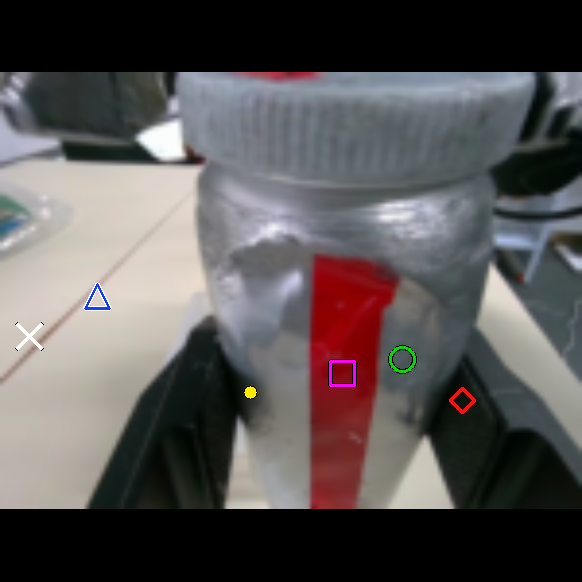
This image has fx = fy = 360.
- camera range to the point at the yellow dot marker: 7 centimetres.
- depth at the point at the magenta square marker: 6 centimetres.
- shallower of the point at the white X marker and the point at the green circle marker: The point at the green circle marker.
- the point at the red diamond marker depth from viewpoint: 7 centimetres.
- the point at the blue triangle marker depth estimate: 30 centimetres.
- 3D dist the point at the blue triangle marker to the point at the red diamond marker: 31 centimetres.
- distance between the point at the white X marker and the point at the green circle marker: 29 centimetres.
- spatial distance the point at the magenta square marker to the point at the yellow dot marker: 2 centimetres.
